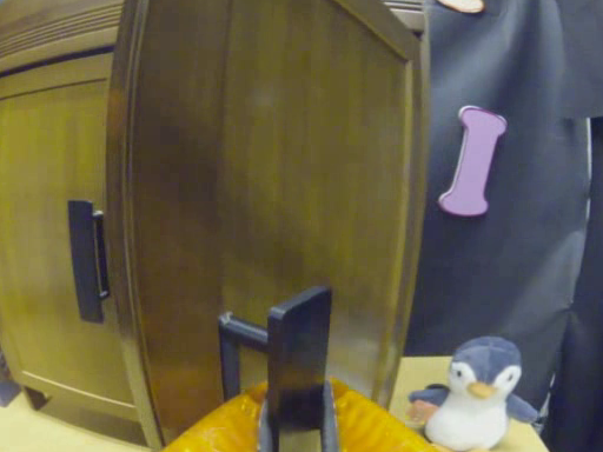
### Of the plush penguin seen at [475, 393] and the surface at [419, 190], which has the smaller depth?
the surface at [419, 190]

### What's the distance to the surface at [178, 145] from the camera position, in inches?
5.5 in

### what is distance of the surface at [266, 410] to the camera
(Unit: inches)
4.5 in

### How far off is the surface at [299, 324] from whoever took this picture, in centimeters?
11.7 cm

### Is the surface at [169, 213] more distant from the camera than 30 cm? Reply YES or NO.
NO

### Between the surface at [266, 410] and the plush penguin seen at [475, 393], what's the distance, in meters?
0.433 m

